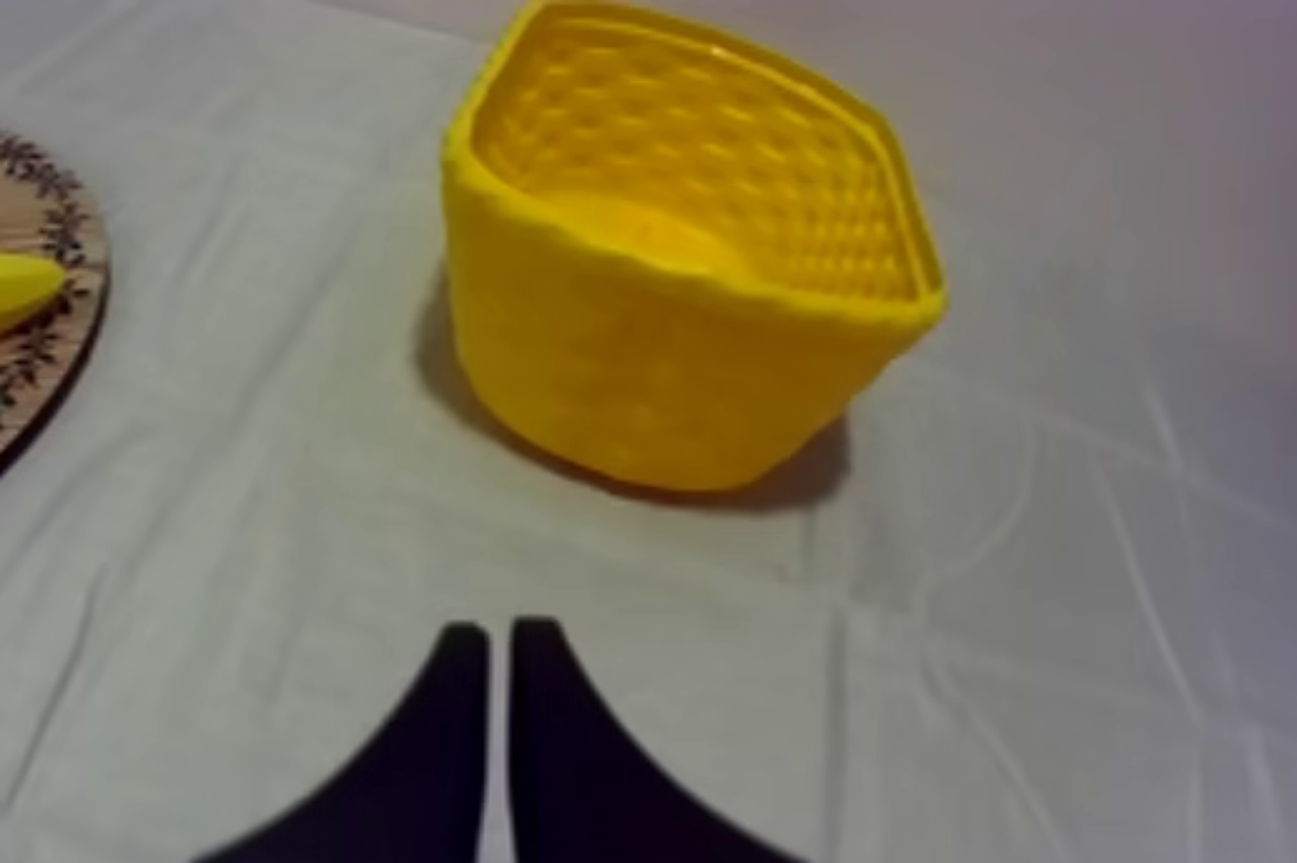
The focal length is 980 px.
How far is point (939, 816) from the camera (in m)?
0.297
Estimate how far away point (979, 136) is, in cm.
57.9
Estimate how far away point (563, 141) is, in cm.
45.2
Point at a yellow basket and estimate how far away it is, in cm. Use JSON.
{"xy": [698, 277], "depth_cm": 27.6}
